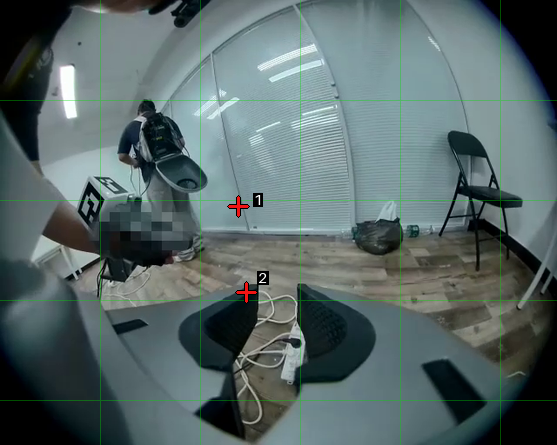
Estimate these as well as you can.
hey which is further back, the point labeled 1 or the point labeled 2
The point labeled 1 is further.
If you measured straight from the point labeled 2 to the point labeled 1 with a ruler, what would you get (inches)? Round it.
Roughly 58 inches.
